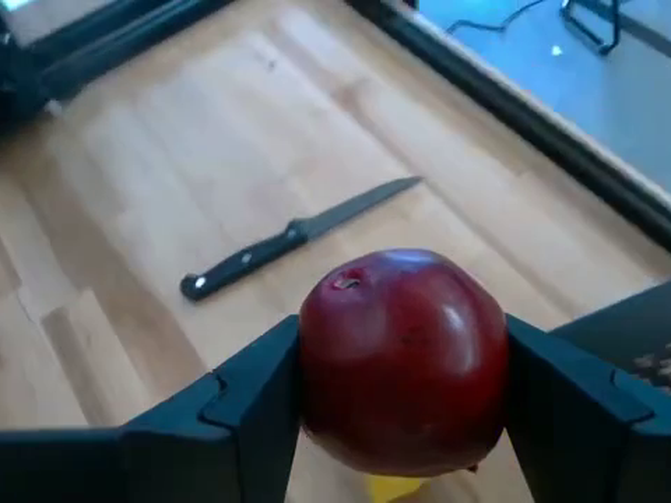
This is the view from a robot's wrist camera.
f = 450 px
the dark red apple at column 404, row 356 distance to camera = 8.0 centimeters
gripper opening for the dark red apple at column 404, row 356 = 4.0 centimeters
